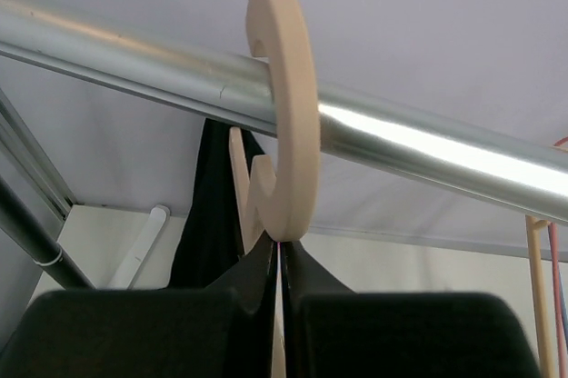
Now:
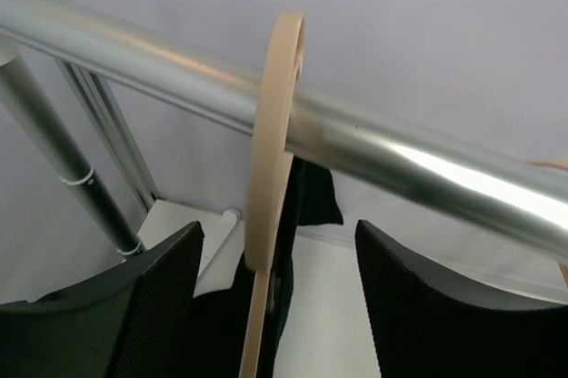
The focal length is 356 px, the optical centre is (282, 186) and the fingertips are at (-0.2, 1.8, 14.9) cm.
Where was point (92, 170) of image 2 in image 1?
out of view
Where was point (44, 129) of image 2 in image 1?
out of view
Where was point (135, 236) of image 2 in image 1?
[55, 244]
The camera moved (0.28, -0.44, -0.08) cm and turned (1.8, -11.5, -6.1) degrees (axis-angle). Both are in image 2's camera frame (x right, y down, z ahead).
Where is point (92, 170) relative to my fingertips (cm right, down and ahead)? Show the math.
In image 1: out of view, so can't triangulate
Depth ≈ 25.3 cm
Right of the camera = (x - centre x) × depth / focal length = (92 - 282) × 25.3 / 356 = -13.5 cm
Down from the camera = (y - centre y) × depth / focal length = (170 - 186) × 25.3 / 356 = -1.1 cm
Offset = (right, down, depth) - fingertips = (-13.5, -1.1, 25.3) - (-0.2, 1.8, 14.9) = (-13.3, -2.9, 10.4) cm
Between the fingers? no
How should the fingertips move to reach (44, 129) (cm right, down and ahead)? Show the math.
In image 1: out of view, so can't triangulate
Depth ≈ 20.4 cm
Right of the camera ≈ -13.8 cm
Down from the camera ≈ -3.3 cm
Offset = (right, down, depth) - fingertips = (-13.8, -3.3, 20.4) - (-0.2, 1.8, 14.9) = (-13.6, -5.1, 5.5) cm
Between the fingers? no
